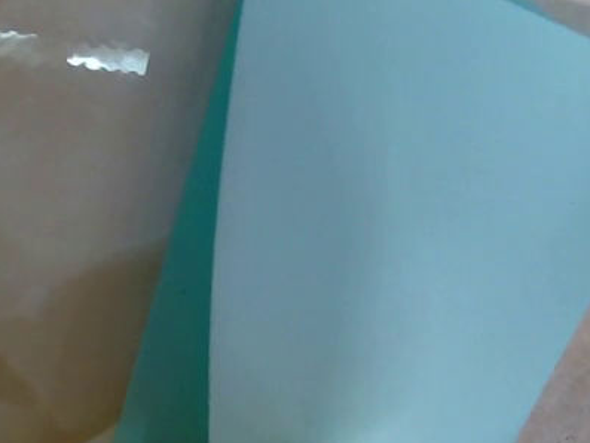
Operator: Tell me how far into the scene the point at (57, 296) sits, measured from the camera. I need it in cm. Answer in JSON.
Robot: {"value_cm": 6.2}
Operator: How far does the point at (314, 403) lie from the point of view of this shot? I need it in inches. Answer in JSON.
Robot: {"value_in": 3.7}
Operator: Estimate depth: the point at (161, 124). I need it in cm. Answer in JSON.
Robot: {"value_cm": 6.3}
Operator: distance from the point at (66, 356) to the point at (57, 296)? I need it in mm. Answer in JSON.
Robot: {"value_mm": 8}
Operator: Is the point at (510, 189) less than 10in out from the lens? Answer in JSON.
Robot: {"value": true}
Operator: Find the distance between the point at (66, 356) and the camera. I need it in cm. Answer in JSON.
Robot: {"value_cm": 6.6}
